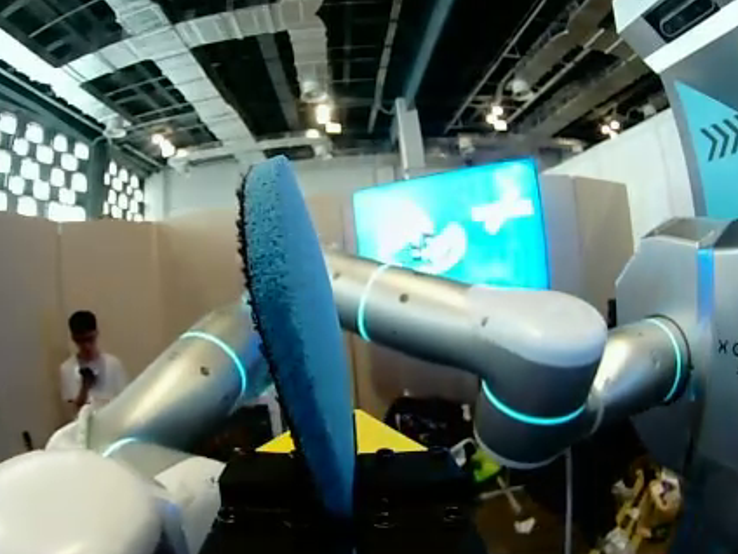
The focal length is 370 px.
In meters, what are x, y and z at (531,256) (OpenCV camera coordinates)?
(0.774, -0.092, 1.631)

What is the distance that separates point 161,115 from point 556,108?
7.822 metres

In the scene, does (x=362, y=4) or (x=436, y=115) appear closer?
(x=362, y=4)

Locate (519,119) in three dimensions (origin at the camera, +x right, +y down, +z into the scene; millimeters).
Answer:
(3363, -3428, 7113)

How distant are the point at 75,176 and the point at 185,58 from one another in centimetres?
332.5

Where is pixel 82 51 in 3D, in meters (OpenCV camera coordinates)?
(-3.882, -3.129, 3.184)

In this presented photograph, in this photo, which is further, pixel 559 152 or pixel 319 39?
pixel 559 152

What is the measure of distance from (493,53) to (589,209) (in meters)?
4.325

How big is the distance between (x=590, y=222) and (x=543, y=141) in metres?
6.033

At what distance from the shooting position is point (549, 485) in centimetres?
165.4

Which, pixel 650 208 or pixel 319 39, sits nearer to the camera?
pixel 650 208

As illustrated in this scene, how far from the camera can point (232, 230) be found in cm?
248.4

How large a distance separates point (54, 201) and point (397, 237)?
6223mm

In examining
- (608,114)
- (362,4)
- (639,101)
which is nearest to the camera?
(362,4)

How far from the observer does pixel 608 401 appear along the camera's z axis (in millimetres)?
335

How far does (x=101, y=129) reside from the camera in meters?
5.407

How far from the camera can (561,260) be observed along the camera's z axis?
2192 millimetres

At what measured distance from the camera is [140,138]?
241.32 inches

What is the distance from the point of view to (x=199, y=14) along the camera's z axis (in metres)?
3.320

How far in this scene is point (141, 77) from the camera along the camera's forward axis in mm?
4622

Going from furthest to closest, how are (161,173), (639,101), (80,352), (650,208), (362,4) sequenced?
(161,173)
(639,101)
(362,4)
(650,208)
(80,352)

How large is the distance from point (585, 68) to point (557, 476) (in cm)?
655.7

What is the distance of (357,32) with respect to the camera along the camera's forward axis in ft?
15.695
